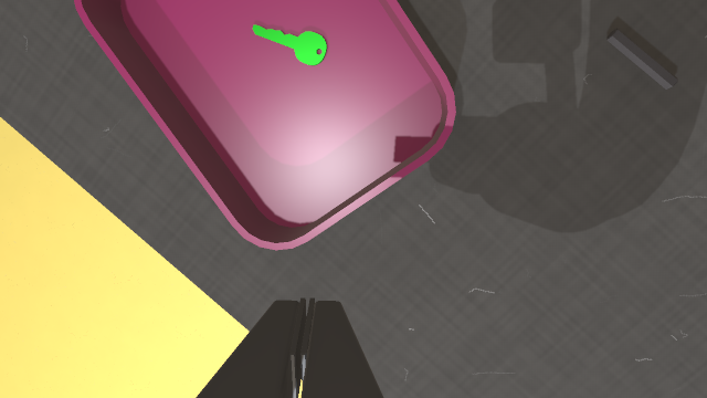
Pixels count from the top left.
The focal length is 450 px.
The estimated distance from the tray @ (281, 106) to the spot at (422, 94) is ten centimetres.
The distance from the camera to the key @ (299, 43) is thirty-one centimetres.
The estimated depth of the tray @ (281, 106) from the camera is thirty-two centimetres.
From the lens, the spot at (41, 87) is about thirty-four centimetres away.
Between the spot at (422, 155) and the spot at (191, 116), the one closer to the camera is the spot at (422, 155).
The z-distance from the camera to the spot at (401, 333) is thirty-five centimetres.
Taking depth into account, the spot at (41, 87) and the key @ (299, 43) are twenty centimetres apart.
